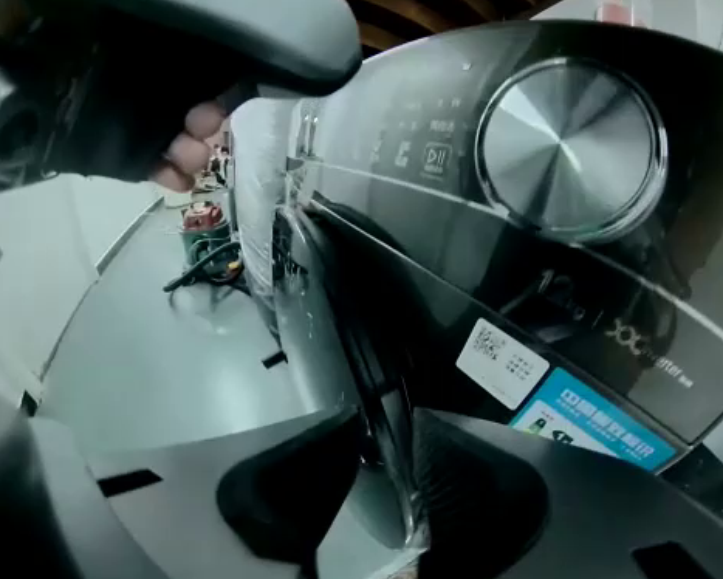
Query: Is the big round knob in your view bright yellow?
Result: No, the knob is a shiny silver colour.
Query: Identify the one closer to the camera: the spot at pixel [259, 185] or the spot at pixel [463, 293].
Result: the spot at pixel [463, 293]
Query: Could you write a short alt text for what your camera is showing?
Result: A robot gripper reaches toward the front of a dark appliance with a large round metallic dial and stickers below it.
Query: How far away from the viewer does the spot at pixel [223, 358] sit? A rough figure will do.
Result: 0.93 meters
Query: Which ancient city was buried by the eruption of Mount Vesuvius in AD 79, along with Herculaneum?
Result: Pompeii
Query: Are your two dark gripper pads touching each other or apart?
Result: The two dark pads are apart, with a gap between them.
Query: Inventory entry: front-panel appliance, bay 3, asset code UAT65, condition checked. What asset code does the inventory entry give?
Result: The asset code is UAT65.
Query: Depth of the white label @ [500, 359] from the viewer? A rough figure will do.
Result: 0.10 meters
